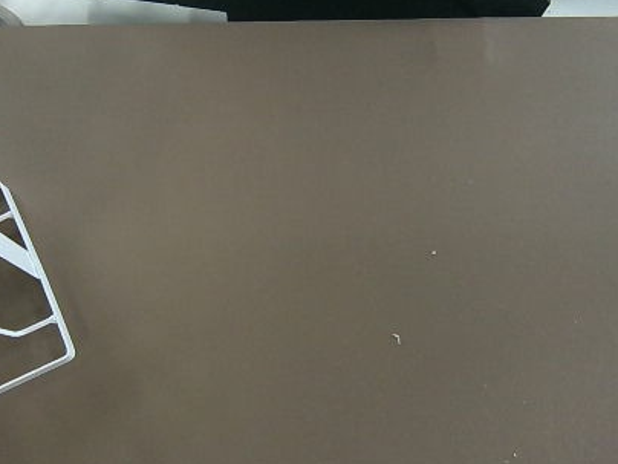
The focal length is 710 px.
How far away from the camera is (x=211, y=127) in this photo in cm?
49.8

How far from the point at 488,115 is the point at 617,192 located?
103 mm

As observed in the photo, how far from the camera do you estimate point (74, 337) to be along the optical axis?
0.457 meters

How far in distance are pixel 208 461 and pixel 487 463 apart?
17.4 cm

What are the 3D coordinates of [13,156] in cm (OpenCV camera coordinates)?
(-20.5, -5.2, 48.5)

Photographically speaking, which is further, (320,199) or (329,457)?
(320,199)

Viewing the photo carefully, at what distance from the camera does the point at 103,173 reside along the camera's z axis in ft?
1.593

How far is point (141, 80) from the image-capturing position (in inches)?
19.84

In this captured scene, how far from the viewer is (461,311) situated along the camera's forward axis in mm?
476

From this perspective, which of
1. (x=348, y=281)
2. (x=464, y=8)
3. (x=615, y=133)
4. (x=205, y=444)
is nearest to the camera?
(x=205, y=444)

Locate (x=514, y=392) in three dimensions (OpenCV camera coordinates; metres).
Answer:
(0.132, 0.103, 0.465)

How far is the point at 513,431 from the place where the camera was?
18.07 inches

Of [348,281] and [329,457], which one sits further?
[348,281]

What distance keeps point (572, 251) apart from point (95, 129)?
0.339 metres

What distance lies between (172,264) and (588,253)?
0.922 feet

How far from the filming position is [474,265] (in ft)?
1.590

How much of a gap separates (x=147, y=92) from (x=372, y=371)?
0.248 m

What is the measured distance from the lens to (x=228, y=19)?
0.605 metres

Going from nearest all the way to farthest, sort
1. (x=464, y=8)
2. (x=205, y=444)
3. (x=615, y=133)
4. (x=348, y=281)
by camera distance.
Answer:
(x=205, y=444), (x=348, y=281), (x=615, y=133), (x=464, y=8)

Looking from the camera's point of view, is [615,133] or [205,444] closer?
[205,444]

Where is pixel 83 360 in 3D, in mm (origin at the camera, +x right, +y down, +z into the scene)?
(-145, 83, 454)

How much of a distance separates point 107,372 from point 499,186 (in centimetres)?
29.2

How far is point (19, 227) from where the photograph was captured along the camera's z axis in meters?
0.462
